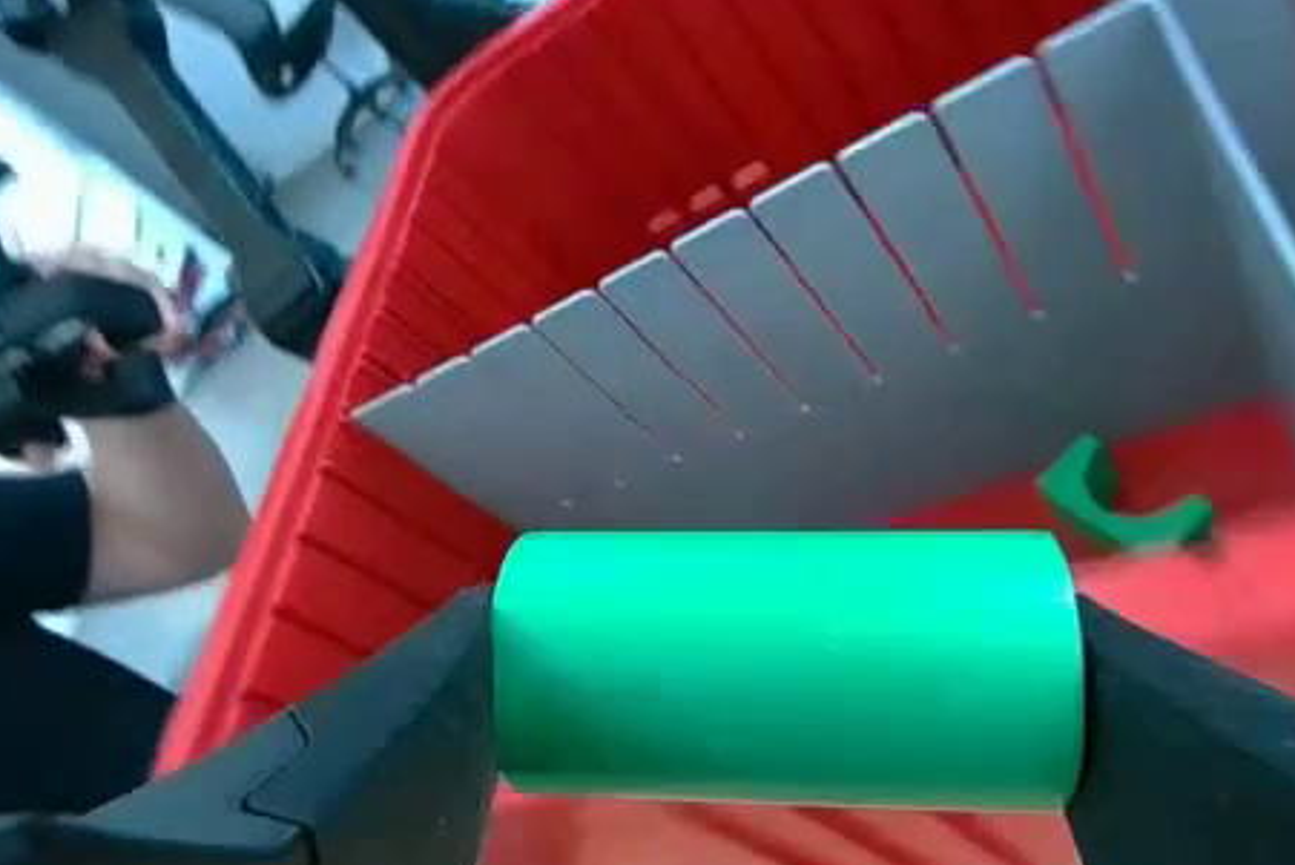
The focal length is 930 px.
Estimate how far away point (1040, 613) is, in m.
0.092
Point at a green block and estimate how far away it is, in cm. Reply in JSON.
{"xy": [788, 671], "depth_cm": 9.2}
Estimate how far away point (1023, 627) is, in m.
0.091
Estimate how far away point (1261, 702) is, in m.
0.076
